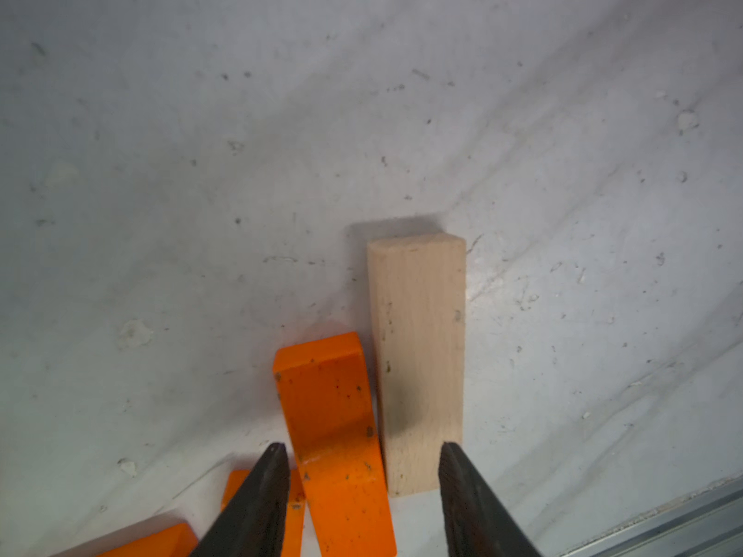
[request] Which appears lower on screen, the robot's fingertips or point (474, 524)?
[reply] point (474, 524)
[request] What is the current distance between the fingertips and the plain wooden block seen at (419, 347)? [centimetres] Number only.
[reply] 3.7
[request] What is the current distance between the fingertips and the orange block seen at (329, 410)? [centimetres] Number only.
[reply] 1.6
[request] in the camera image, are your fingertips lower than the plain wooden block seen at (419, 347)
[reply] yes
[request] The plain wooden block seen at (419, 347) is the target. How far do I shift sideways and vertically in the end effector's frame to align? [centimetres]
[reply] 2.0 right; 2.4 up
